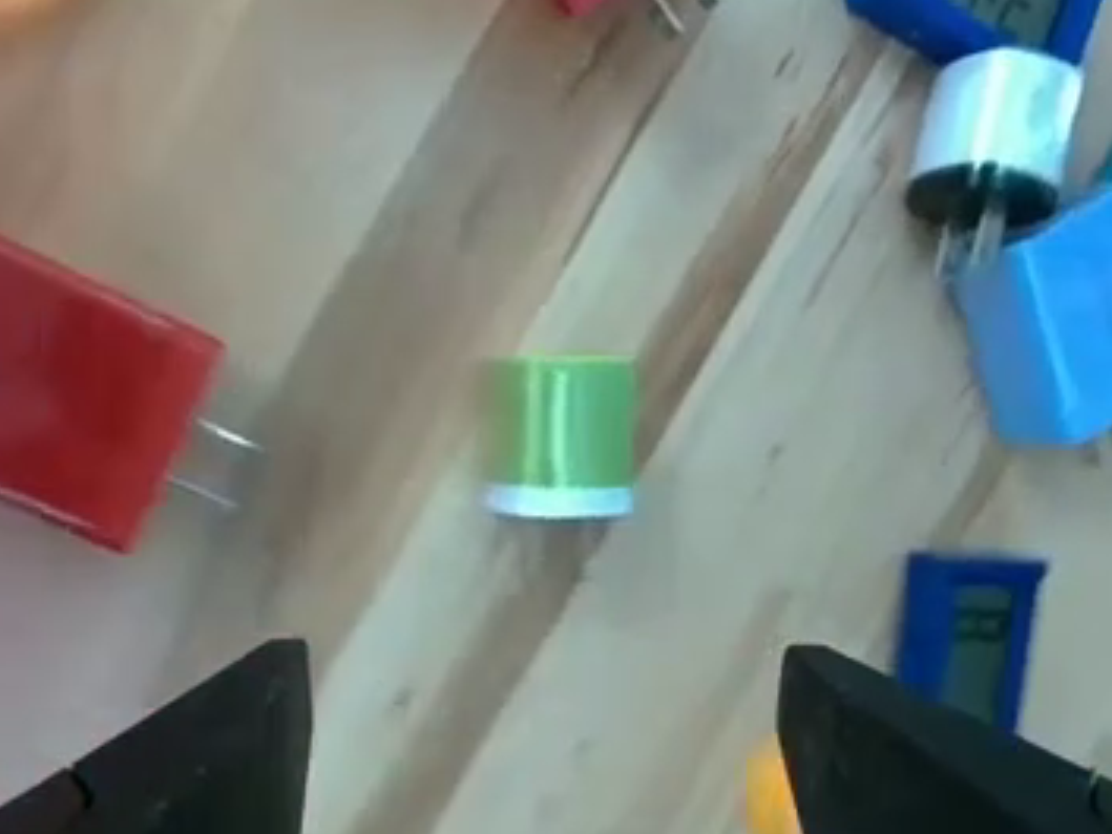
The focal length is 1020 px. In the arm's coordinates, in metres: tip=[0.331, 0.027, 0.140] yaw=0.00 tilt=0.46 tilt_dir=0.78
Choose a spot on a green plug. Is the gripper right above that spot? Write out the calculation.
Green plug: pixel (556, 435)
Going straight down, the gripper lands at: (306, 596)
Error right in the image: about 0.046 m
Error up in the image: about 0.035 m
Image right, in the arm's axes = (cos(yaw), sin(yaw)) = (cos(0.00), sin(0.00)) = (1.000, 0.000)
Image up, in the arm's axes = (-sin(yaw), cos(yaw)) = (0.000, 1.000)
Move = error right * image right + error up * image up = 0.046 * (1.000, 0.000) + 0.035 * (0.000, 1.000) = (0.046, 0.035) m
New position = tip + move = (0.331, 0.027) + (0.046, 0.035) = (0.377, 0.062) m
Distance to move = sqrt(0.046^2 + 0.035^2) = 0.058 m
Lined up (within 0.02 m)? 0.058 >= 0.02, so no
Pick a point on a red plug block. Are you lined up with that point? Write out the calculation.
Red plug block: pixel (36, 376)
Going straight down, the gripper lands at: (306, 596)
Error right in the image: about -0.055 m
Error up in the image: about 0.045 m
Image right, in the arm's axes = (cos(yaw), sin(yaw)) = (cos(0.00), sin(0.00)) = (1.000, 0.000)
Image up, in the arm's axes = (-sin(yaw), cos(yaw)) = (0.000, 1.000)
Move = error right * image right + error up * image up = -0.055 * (1.000, 0.000) + 0.045 * (0.000, 1.000) = (-0.055, 0.045) m
New position = tip + move = (0.331, 0.027) + (-0.055, 0.045) = (0.276, 0.072) m
Distance to move = sqrt((-0.055)^2 + 0.045^2) = 0.071 m
Lined up (within 0.02 m)? 0.071 >= 0.02, so no
